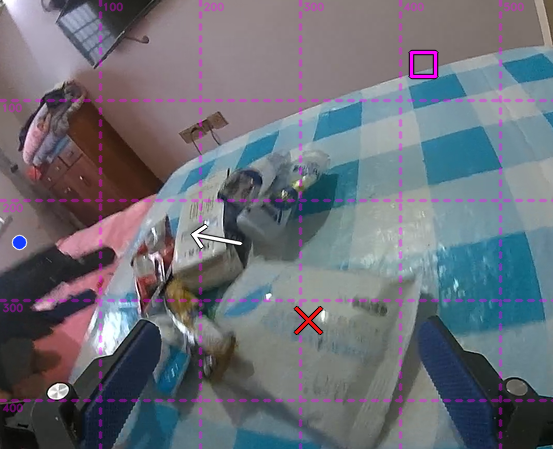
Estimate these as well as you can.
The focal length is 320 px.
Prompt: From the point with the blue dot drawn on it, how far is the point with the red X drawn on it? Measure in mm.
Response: ~3017 millimetres.

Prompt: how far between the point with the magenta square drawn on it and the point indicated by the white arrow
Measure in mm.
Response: ~1269 millimetres.

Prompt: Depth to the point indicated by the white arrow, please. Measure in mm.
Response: ~274 millimetres.

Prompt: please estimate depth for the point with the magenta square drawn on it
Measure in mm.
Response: ~1109 millimetres.

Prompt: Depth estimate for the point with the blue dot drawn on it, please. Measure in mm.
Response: ~2137 millimetres.

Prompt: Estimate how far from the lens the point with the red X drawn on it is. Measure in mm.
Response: ~166 millimetres.

